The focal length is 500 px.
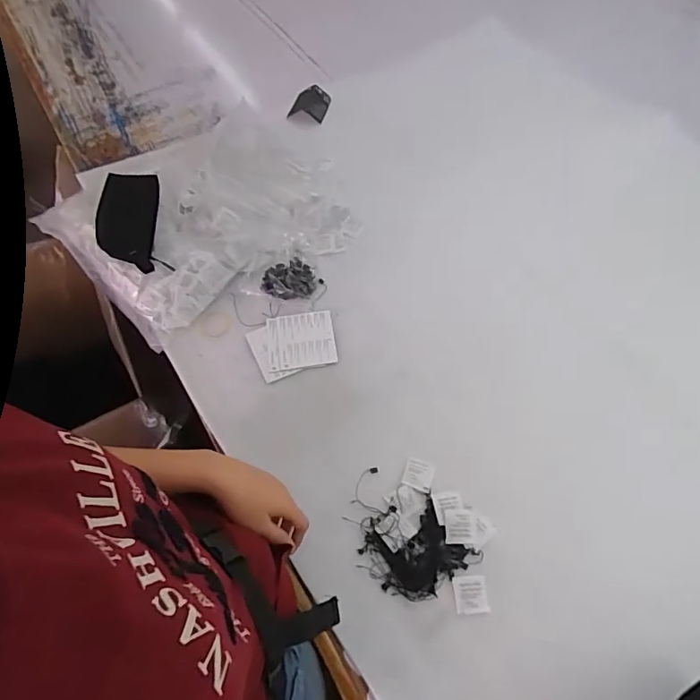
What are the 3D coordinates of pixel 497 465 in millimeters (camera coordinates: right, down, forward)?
(238, 186, 803)

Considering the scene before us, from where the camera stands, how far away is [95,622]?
9.34 inches

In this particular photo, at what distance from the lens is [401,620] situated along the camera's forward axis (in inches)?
23.49

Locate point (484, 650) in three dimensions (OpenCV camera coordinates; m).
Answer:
(0.156, 0.348, 0.577)

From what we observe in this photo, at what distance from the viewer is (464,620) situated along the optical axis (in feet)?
1.947

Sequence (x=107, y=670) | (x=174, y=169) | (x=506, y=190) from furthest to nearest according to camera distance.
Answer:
(x=506, y=190), (x=174, y=169), (x=107, y=670)

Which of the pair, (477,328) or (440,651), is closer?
(440,651)

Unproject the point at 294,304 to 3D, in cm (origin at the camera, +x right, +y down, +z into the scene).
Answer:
(-9.4, -7.6, 83.3)

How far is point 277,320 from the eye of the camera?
2.684 ft

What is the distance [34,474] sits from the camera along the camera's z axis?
10.75 inches

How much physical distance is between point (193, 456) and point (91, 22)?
1451 mm

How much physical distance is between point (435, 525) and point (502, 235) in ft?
2.146

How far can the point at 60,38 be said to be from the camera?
1324 mm

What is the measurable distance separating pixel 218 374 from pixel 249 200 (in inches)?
12.78

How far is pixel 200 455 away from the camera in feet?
1.653

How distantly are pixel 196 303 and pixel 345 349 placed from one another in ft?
0.854

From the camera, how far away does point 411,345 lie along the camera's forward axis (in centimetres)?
82.7

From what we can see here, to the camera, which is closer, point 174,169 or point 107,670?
point 107,670

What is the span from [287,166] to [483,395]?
0.564 metres

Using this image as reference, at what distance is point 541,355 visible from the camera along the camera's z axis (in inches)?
30.39

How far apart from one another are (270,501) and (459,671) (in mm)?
298

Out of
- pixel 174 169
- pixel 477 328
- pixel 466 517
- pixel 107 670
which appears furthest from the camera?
pixel 174 169

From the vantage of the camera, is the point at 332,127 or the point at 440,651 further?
the point at 332,127
